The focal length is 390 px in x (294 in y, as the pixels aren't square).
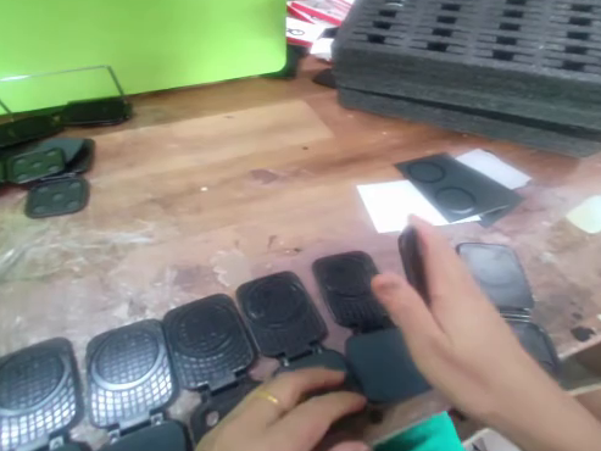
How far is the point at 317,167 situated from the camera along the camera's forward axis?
474 mm

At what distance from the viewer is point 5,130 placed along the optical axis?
0.48 m

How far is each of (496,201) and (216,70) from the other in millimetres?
451

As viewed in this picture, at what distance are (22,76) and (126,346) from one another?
1.438ft

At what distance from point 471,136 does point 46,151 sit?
549 mm

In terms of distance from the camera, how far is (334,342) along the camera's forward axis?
1.168 ft

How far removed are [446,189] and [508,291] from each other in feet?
0.50

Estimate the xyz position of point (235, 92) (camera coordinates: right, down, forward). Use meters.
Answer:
(-0.101, -0.274, 0.557)

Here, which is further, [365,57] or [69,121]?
[69,121]

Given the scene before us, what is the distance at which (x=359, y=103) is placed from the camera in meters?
0.51

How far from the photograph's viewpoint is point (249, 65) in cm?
54.0

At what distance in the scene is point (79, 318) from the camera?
0.37 meters

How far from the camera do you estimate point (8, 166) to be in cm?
43.9

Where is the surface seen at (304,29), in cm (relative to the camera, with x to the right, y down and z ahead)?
(0.9, -48.9, 64.4)

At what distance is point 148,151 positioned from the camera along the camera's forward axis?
0.48 meters

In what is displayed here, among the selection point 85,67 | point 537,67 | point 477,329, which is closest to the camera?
point 477,329

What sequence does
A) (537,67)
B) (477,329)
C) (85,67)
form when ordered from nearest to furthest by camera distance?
(477,329) < (537,67) < (85,67)

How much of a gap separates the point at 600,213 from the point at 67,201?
562mm

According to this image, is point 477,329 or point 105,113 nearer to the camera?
point 477,329

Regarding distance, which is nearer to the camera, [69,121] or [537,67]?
[537,67]

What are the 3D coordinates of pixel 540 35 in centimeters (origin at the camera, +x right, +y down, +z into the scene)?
(24.3, -24.9, 33.9)

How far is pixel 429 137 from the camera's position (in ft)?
1.69

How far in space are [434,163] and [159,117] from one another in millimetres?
385
